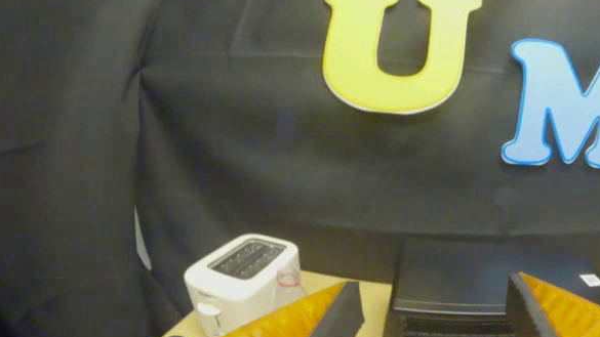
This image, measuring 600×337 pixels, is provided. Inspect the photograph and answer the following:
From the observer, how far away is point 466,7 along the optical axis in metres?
0.562

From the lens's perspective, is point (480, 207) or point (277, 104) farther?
point (277, 104)

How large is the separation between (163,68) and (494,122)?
82.0 centimetres

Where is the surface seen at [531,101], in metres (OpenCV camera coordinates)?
(0.470, -0.155, 0.537)

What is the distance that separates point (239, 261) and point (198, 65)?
527mm

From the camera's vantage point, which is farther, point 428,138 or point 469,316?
point 428,138

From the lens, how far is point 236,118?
76.0 cm

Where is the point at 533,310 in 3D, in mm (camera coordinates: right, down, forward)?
(80, 66, 90)

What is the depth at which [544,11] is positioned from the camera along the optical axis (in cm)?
49.8

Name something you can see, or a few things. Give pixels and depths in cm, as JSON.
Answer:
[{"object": "white toaster", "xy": [240, 269], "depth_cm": 52.0}, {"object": "black electric oven", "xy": [477, 274], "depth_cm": 41.7}]

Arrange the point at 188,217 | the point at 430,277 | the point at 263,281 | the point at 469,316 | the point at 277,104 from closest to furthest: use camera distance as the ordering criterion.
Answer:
the point at 469,316 → the point at 430,277 → the point at 263,281 → the point at 277,104 → the point at 188,217

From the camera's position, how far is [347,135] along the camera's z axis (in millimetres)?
687

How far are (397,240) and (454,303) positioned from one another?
0.346 meters

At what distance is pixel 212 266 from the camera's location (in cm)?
51.9

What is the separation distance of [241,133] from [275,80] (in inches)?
6.22

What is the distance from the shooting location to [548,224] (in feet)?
1.830

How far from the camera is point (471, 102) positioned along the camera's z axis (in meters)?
0.590

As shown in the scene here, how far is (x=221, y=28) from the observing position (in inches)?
29.37
